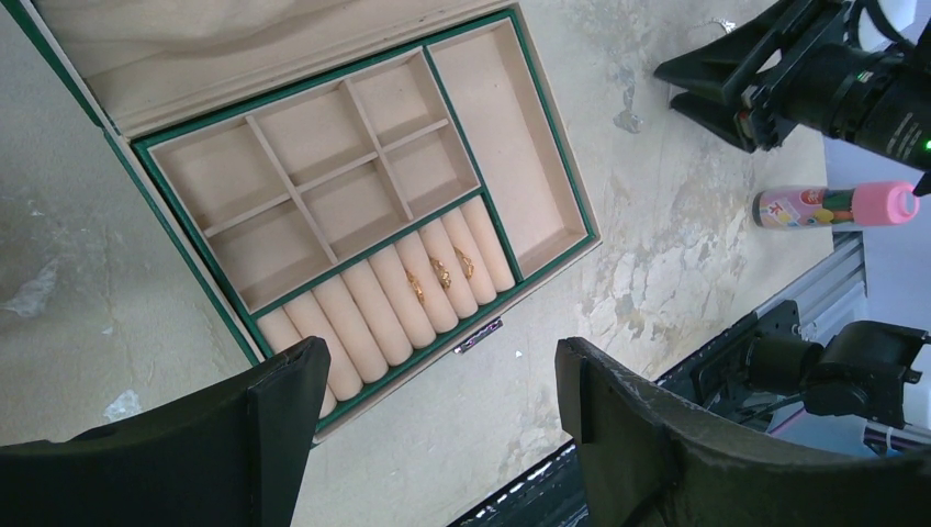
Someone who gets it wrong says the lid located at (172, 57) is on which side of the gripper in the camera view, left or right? right
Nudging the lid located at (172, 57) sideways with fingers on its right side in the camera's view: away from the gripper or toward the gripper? away from the gripper
